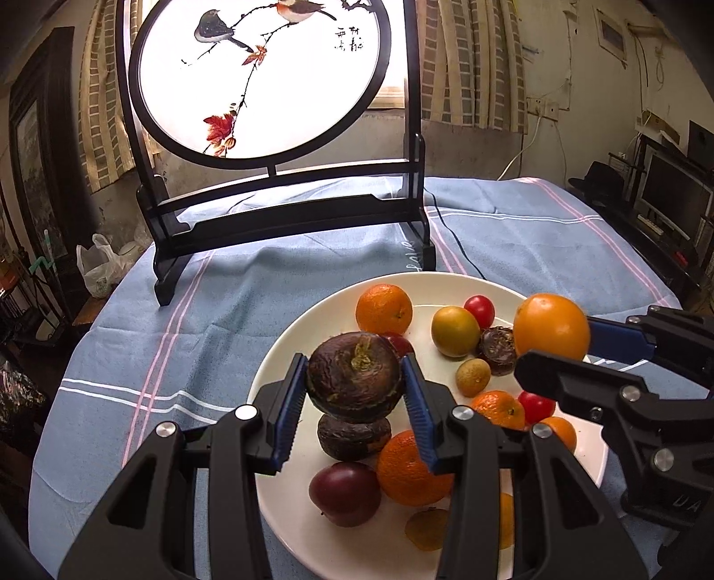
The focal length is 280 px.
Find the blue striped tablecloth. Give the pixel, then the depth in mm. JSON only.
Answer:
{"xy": [188, 313], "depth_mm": 269}

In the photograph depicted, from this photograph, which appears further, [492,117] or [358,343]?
[492,117]

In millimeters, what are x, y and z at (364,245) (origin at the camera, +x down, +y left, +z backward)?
(-64, -15, -357)

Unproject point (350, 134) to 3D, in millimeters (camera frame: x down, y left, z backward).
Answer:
(-568, 7, -867)

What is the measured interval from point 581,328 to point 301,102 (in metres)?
0.312

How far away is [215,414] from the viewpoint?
18.3 centimetres

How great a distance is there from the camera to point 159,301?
29.1cm

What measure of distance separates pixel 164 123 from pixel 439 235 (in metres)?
0.386

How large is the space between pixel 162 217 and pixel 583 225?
697 millimetres

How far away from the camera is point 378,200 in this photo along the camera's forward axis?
0.329 metres

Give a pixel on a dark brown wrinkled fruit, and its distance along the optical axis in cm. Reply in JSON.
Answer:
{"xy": [352, 377], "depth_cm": 10.2}

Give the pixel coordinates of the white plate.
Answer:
[285, 356]

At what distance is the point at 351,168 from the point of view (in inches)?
11.63

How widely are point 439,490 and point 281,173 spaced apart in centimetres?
33.0

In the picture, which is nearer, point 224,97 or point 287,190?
point 224,97

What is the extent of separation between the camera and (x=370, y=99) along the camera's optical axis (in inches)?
9.97

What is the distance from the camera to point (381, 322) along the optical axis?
200mm

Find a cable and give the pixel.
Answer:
[456,240]

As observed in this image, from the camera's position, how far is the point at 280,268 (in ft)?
1.052

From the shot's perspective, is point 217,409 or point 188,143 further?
point 188,143

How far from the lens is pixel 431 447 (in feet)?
0.226
